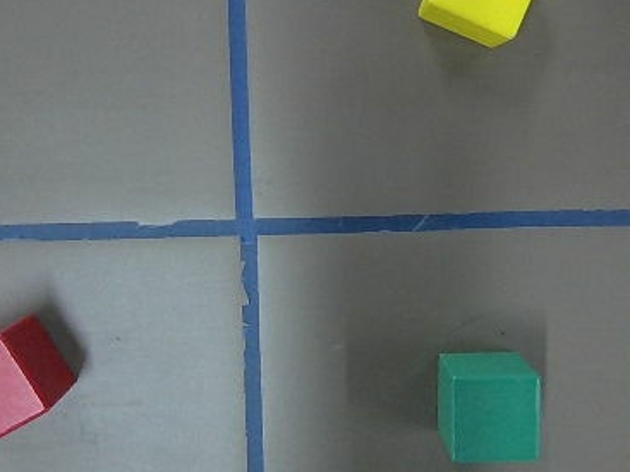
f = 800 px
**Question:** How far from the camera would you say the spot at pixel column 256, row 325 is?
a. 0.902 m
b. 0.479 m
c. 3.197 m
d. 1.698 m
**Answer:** b

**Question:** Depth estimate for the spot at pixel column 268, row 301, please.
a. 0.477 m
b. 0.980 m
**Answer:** a

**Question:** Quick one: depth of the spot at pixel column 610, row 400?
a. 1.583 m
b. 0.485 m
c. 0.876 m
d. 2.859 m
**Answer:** b

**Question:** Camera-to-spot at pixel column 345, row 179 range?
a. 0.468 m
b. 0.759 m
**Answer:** a

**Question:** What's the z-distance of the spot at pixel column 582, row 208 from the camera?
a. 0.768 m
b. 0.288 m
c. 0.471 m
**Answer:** c

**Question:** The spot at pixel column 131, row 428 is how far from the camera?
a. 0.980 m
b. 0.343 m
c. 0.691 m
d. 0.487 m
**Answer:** d

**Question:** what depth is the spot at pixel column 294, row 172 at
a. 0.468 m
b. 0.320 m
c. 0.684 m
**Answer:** a

